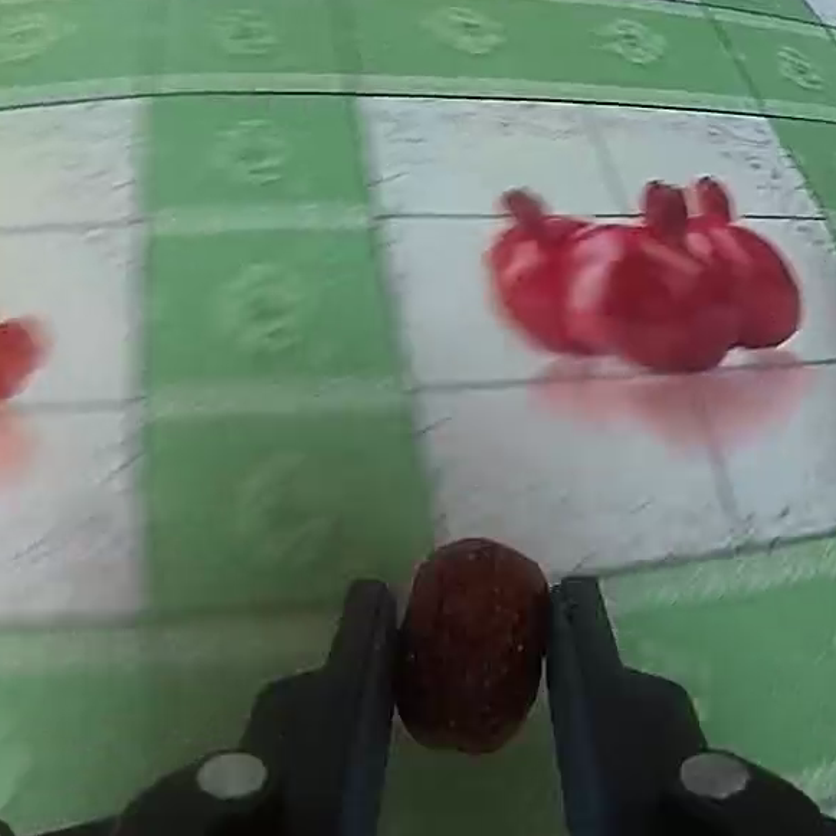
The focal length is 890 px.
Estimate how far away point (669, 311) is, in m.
0.219
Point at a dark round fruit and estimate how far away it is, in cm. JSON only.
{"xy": [468, 661], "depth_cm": 11.0}
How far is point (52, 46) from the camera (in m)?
0.228
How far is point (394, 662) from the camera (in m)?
0.111
